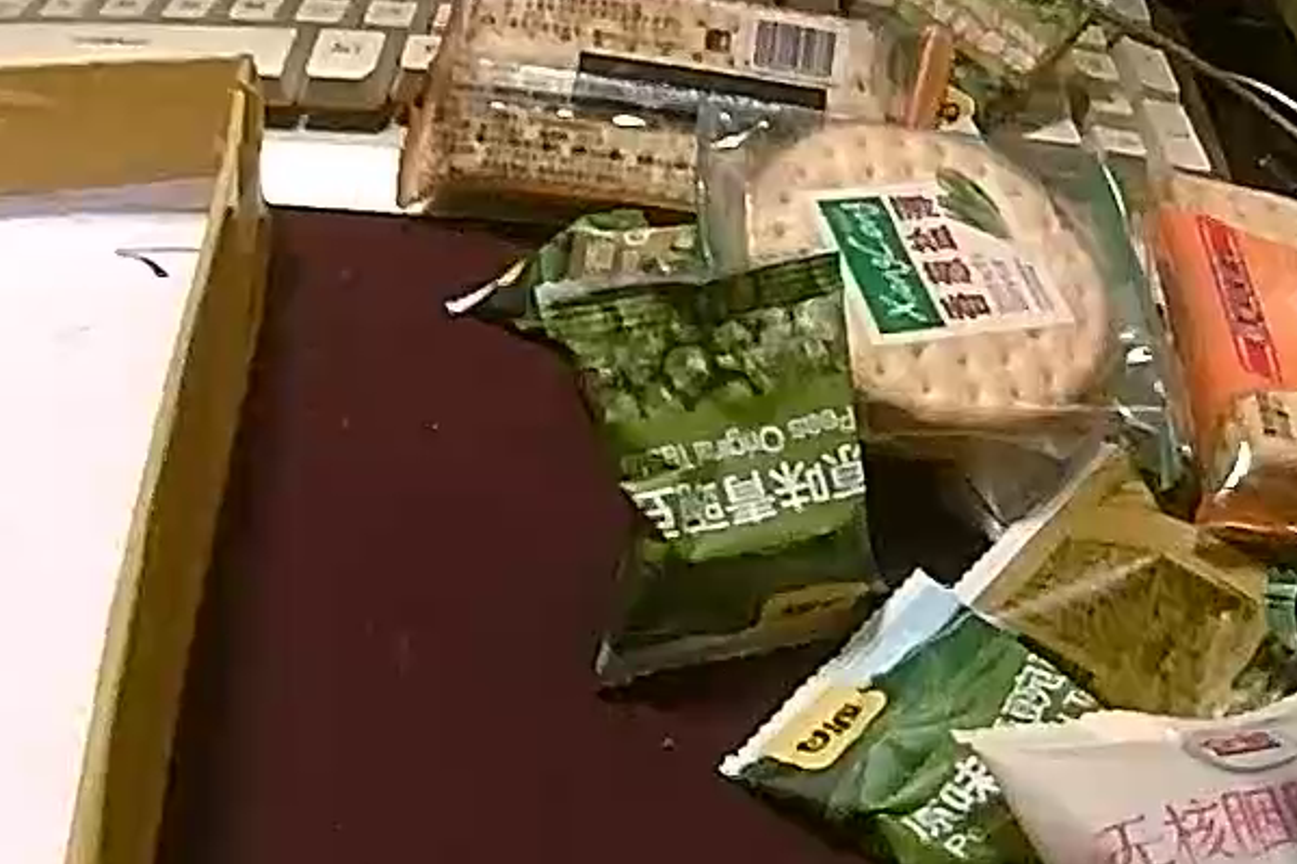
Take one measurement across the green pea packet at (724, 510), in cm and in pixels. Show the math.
Actual span: about 6.2 cm
Edges: (681, 271), (750, 654)
Apparent span = sqrt((750 - 681)^2 + (654 - 271)^2) = 389 px
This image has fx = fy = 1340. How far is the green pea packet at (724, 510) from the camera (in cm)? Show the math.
Distance = focal length * actual span / apparent span = 1340 * 6.2 / 389 = 21.4 cm
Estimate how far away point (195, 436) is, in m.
0.20
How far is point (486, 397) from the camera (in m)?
0.26
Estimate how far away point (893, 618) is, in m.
0.21
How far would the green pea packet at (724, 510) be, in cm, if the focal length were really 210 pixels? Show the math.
Distance = focal length * actual span / apparent span = 210 * 6.2 / 389 = 3.3 cm
